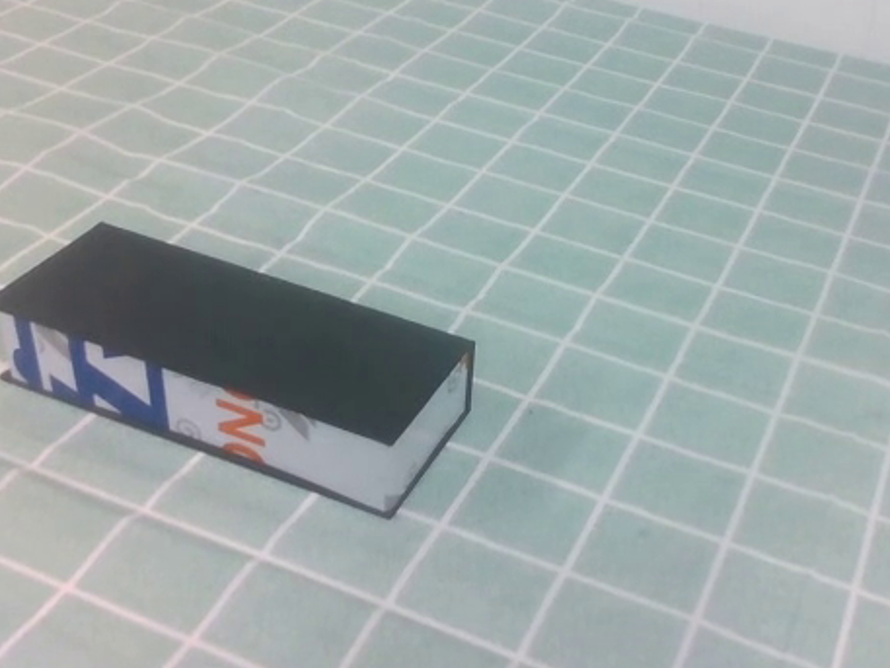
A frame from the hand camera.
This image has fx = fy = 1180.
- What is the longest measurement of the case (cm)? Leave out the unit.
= 18.4
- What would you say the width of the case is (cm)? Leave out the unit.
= 7.8
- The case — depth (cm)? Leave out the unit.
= 44.8
